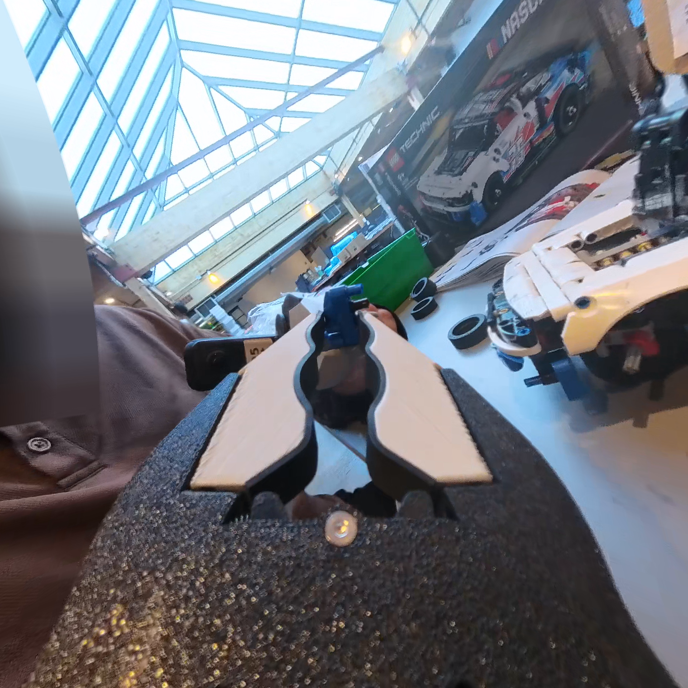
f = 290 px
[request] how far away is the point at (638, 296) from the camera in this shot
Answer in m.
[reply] roughly 0.111 m
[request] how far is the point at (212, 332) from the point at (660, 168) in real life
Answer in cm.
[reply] roughly 45.8 cm
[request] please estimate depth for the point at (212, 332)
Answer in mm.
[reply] roughly 431 mm
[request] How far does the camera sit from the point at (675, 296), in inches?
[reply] roughly 5.0 in
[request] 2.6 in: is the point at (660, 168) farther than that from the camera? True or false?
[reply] true
